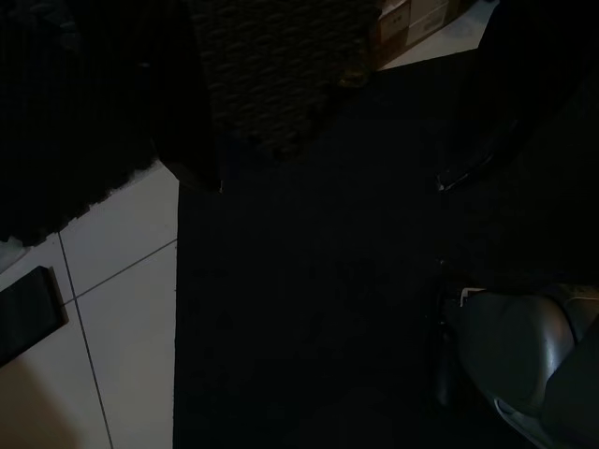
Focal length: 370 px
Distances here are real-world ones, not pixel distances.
From point (190, 267) to point (210, 399) it is 22.2cm.
From point (209, 327) to point (184, 361) it is 6.4cm.
From point (219, 391) to point (284, 117) it is 46.7cm.
The depth of point (210, 399) is 56.4cm.
The distance from the camera to point (184, 361) is 59.5cm.
The distance between the lens and point (219, 391) is 56.6cm.
Point (283, 220) appears at a camera distance of 65.6cm.
